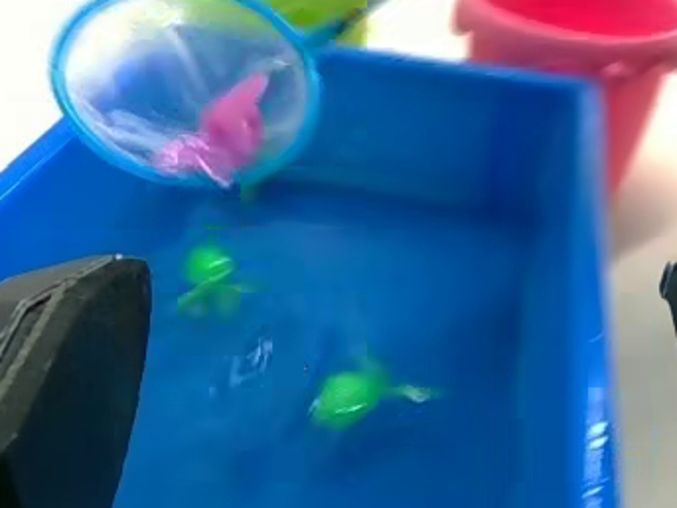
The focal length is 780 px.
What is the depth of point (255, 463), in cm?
23.4
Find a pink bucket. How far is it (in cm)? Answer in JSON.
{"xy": [549, 32], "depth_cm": 30.5}
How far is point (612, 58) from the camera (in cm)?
30.4
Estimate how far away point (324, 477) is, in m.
0.23
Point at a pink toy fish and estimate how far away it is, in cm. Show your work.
Position in the image: (224, 145)
Opposite edges: (202, 112), (248, 163)
Size in the image = √((248 - 202)² + (163 - 112)²) = 69 px
True size ≈ 2.2 cm
Distance = focal length · true size / size in the image = 780 · 2.2 / 69 = 24.9 cm
